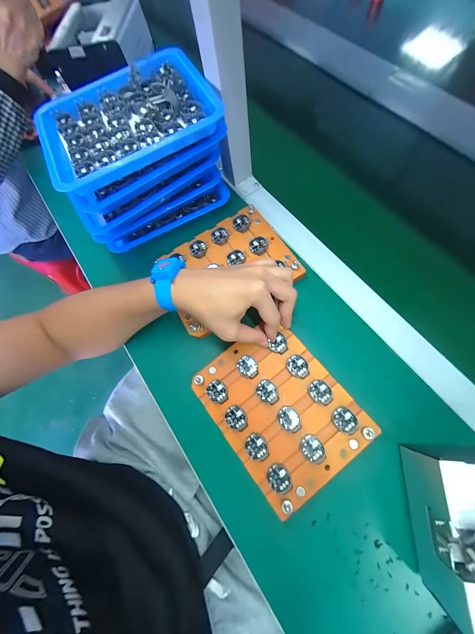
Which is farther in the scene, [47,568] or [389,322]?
[389,322]

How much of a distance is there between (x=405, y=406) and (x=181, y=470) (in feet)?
1.080

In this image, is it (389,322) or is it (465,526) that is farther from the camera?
(389,322)

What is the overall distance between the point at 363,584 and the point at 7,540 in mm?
329

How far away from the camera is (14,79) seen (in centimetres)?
45.3

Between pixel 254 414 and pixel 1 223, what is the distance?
85.2cm

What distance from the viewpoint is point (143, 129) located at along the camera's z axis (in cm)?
31.5

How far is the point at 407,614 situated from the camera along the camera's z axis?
245mm

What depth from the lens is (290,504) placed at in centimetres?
26.5

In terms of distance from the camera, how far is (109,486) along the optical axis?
27.6 cm

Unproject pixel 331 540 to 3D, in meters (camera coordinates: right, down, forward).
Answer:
(0.103, 0.243, 0.269)

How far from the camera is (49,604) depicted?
0.587 feet

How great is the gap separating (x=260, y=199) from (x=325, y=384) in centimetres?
32.3

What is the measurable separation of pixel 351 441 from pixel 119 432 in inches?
14.59

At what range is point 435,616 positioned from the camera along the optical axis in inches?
9.51

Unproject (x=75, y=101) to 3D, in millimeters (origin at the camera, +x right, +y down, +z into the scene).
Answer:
(-217, -287, 330)

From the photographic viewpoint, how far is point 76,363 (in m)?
1.262

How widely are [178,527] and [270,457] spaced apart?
0.158 metres

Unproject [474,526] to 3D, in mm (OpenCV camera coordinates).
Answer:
(188, 166, 196)

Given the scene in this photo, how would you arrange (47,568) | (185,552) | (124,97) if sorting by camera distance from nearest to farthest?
1. (47,568)
2. (185,552)
3. (124,97)

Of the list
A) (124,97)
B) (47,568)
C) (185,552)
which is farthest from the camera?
(124,97)

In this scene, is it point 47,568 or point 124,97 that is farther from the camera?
point 124,97

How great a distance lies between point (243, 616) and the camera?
1.039ft
